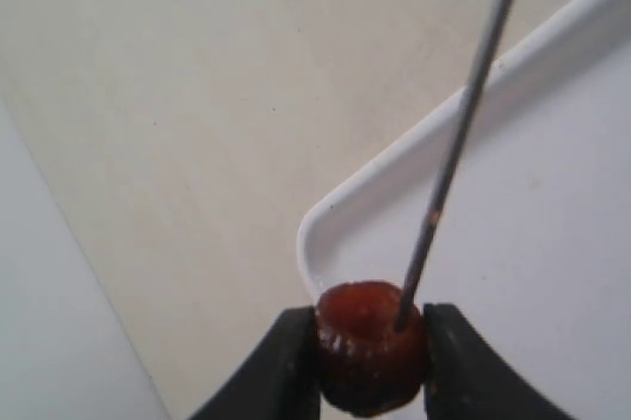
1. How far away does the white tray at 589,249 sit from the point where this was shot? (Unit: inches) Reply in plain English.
The white tray at 589,249 appears at a camera distance of 8.0 in.
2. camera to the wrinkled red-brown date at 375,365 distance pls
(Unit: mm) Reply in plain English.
The range from the camera to the wrinkled red-brown date at 375,365 is 104 mm.
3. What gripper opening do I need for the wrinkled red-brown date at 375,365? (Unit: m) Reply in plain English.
The width of the wrinkled red-brown date at 375,365 is 0.020 m.
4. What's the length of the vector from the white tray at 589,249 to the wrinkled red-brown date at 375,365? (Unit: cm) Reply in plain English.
The segment joining the white tray at 589,249 and the wrinkled red-brown date at 375,365 has a length of 12.7 cm.
